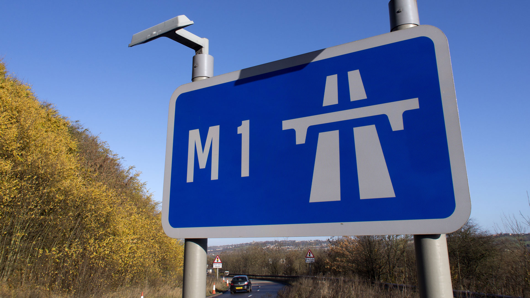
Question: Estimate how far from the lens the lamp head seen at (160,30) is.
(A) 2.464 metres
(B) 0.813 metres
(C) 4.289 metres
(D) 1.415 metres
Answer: (A)

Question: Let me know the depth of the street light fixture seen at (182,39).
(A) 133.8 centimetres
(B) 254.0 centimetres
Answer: (B)

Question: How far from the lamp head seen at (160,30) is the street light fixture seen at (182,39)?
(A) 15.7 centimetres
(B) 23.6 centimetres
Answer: (A)

